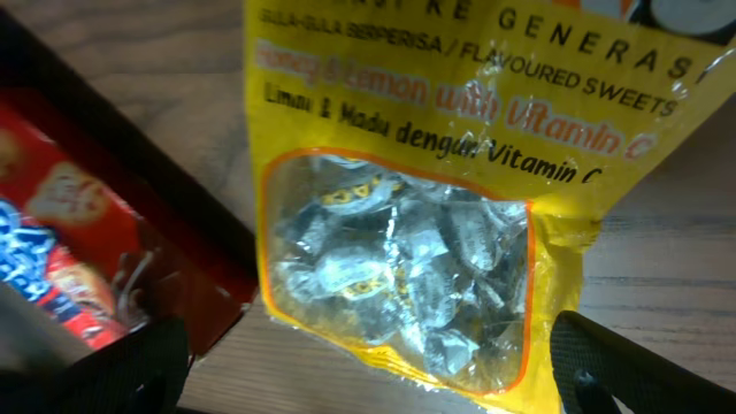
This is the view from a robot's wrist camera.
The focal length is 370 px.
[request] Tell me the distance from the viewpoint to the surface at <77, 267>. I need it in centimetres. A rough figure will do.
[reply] 13 centimetres
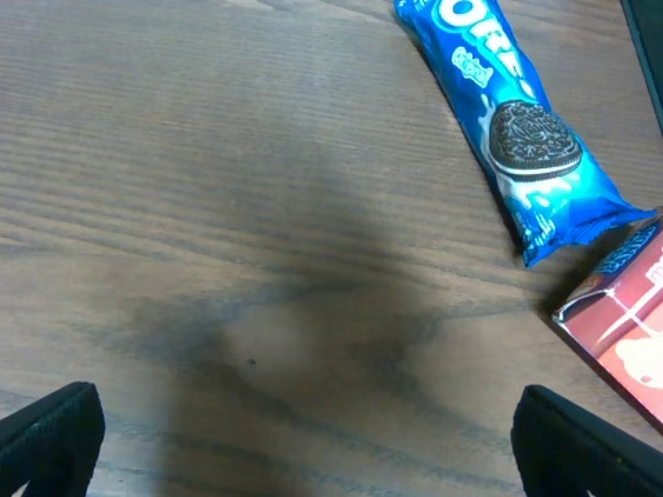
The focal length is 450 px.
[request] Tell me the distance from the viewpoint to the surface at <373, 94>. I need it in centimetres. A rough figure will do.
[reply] 26 centimetres
